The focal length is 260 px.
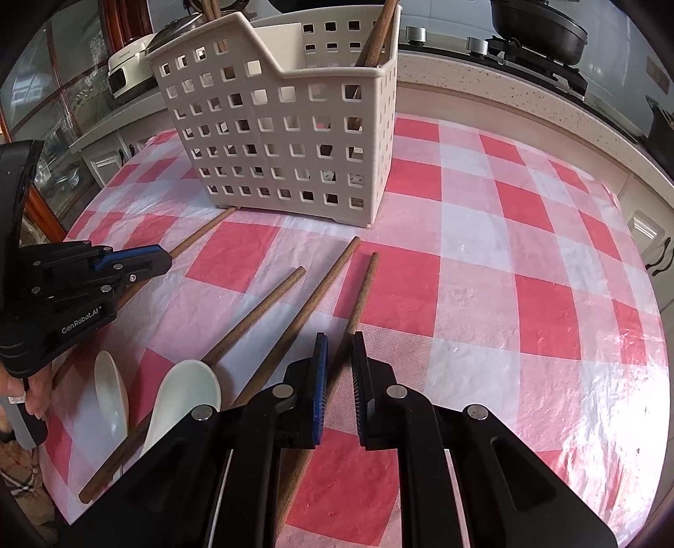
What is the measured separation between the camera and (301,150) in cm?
13.8

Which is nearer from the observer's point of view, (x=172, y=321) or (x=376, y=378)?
(x=376, y=378)

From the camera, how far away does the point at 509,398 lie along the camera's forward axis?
0.352ft

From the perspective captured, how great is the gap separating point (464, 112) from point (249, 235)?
0.32 meters

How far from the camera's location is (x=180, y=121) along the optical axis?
132 mm

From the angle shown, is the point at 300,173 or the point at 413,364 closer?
the point at 413,364

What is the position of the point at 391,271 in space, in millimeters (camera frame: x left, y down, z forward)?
(-33, -5, 158)

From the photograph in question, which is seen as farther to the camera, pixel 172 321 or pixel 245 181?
pixel 245 181

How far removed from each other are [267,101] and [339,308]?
0.12m

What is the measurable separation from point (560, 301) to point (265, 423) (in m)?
0.19

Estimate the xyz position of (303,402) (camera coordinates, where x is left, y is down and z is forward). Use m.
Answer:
(0.011, 0.039, 0.075)

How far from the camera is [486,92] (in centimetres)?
22.0

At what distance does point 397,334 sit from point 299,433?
3.32 inches

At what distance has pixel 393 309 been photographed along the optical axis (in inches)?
5.65

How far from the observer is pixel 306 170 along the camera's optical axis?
151mm

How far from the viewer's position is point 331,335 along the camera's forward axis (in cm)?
13.7

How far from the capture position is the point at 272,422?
63mm

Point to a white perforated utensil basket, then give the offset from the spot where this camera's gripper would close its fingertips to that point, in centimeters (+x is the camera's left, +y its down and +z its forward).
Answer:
[286,126], offset (3.0, -12.1, -0.4)
